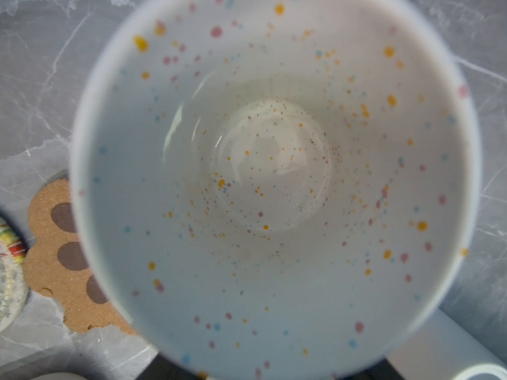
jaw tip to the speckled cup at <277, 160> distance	7.5 cm
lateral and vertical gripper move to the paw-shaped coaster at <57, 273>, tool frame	15.1 cm to the left / 3.4 cm down
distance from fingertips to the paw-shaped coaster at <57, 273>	16.2 cm
